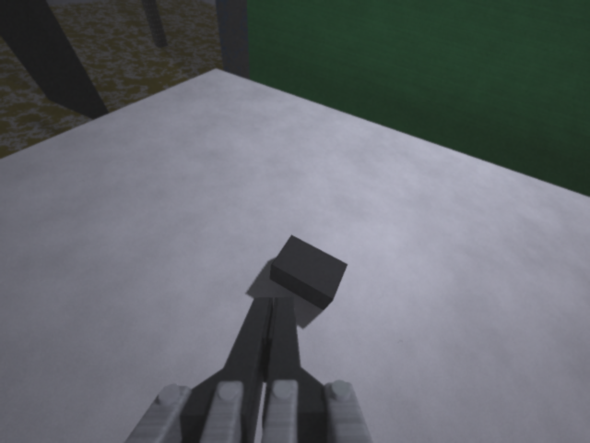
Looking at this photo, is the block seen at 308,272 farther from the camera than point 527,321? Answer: Nope.
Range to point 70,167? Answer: 9.8 in.
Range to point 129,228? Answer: 8.3 in.
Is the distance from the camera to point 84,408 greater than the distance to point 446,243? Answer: Nope.
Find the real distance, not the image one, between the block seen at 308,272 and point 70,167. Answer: 12.0 in.
